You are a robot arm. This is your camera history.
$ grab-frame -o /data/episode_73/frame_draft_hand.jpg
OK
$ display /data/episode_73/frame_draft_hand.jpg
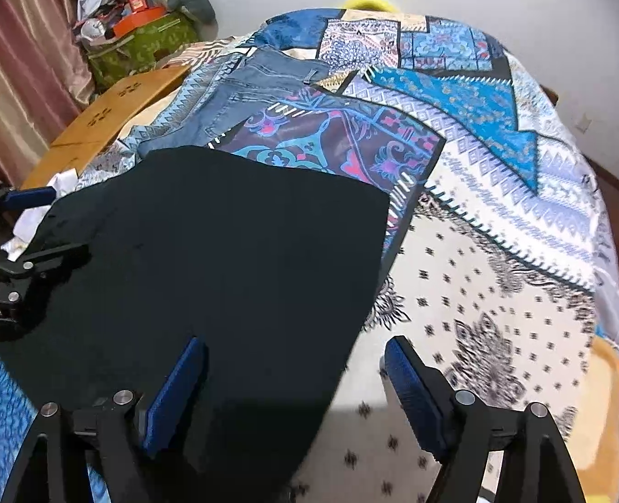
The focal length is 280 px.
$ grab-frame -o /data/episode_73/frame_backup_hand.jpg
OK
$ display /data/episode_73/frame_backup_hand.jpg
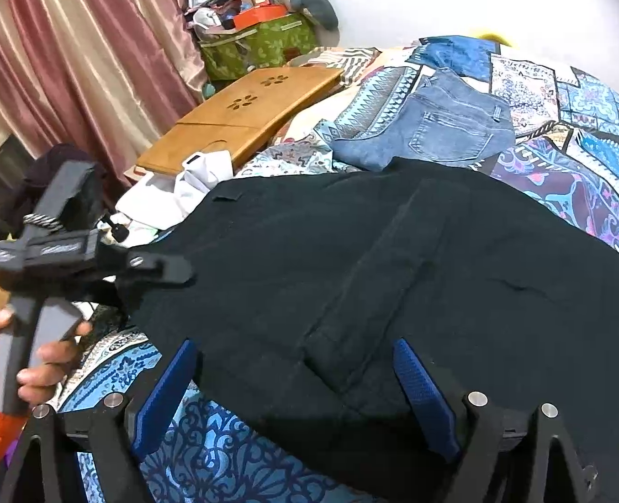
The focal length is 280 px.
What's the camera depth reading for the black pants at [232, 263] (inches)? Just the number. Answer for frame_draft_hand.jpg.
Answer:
5.8
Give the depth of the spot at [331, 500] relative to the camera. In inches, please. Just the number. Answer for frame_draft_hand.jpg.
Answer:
3.2
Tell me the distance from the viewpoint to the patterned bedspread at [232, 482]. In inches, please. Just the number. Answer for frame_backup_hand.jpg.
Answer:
3.1
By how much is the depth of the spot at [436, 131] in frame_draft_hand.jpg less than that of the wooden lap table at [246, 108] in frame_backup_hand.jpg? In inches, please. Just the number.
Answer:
13.4
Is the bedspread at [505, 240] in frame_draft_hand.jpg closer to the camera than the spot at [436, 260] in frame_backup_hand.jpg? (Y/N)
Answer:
N
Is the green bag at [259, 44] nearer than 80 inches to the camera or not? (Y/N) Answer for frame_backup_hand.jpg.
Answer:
Y
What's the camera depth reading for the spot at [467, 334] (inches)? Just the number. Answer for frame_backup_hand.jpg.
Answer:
4.3
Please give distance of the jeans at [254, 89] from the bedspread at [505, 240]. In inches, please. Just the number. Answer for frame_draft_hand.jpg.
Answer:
17.3
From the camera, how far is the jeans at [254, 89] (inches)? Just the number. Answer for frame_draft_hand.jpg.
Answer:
16.8
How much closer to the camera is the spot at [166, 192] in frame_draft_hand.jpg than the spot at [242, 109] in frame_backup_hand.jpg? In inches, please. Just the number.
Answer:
15.9
